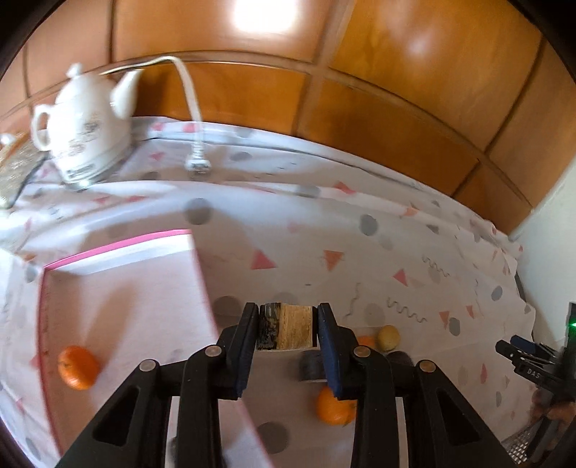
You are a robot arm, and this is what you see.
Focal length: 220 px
Prompt: Give me the depth of point (385, 172). I need it in centimeters. Roughly is fine.
Response: 37

Prompt: How far does point (280, 99) lie from the point of view of this shot (centimeters)? Roughly is fine.
Response: 30

Prompt: How far apart, point to point, are point (114, 263) and point (280, 99) (centimeters)? Roughly is fine.
Response: 33

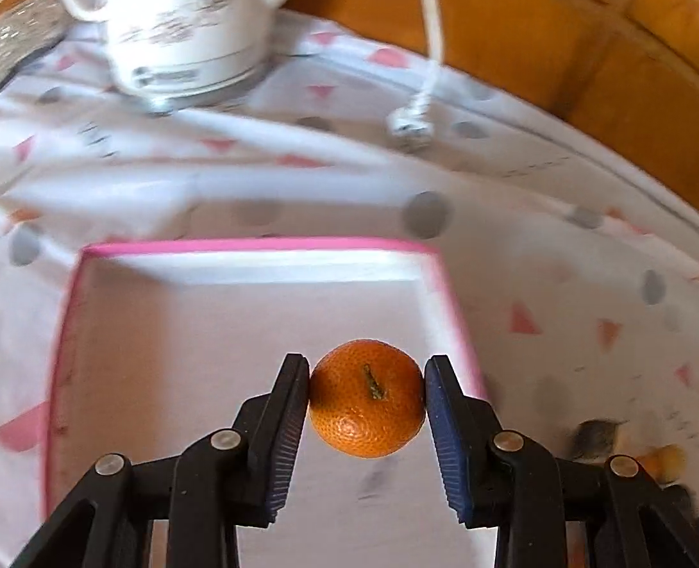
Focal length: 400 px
Prompt: Give me the depth of point (345, 468). I need it in centimeters. Roughly is fine.
Response: 16

Prompt: How far does point (169, 485) lie from the point of view of this shot (centimeters)? Roughly is fine.
Response: 6

Prompt: How far apart, point to point, are point (345, 468) and point (154, 238) (centimeters)? Roughly is fine.
Response: 16

